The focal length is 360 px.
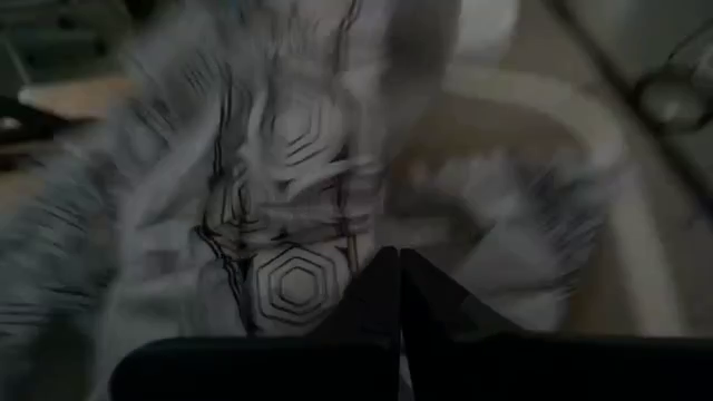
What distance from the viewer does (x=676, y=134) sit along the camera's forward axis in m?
1.31

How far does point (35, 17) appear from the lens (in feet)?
6.34

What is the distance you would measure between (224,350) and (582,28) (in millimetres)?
2083

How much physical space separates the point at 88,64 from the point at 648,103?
2.52 meters

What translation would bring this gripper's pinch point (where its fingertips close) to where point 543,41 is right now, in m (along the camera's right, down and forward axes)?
(0.822, -0.752, 1.512)

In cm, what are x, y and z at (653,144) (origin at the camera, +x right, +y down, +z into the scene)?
(106.8, -21.5, 129.6)

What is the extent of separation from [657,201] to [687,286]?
11.46 inches

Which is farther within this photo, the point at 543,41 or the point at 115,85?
the point at 543,41

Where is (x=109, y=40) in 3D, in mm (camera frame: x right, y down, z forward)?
(-1312, -854, 1870)

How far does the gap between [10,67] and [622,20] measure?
112.75 inches

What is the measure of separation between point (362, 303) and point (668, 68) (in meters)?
1.98

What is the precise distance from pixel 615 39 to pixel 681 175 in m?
0.73

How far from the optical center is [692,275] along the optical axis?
105.0 centimetres

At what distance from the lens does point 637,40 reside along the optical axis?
1572mm

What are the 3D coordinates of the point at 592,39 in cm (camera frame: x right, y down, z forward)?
(104.4, -73.6, 160.2)

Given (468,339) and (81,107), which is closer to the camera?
(468,339)

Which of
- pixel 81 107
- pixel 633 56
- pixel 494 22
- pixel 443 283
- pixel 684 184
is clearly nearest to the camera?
pixel 443 283

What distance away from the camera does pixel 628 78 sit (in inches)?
57.46

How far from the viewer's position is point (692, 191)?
46.87 inches

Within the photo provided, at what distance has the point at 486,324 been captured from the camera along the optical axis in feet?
0.20

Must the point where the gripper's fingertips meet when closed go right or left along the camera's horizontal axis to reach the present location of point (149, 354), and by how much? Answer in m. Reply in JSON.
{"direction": "left", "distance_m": 0.031}

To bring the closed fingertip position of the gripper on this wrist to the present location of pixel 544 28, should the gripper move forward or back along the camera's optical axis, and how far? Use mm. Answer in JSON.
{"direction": "forward", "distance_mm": 1556}

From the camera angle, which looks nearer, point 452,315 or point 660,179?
point 452,315

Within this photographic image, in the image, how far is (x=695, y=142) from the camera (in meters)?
1.29

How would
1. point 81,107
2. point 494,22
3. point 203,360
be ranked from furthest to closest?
point 81,107 > point 494,22 > point 203,360

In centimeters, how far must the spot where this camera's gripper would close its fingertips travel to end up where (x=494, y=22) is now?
24.8

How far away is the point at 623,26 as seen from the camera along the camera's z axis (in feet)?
5.34
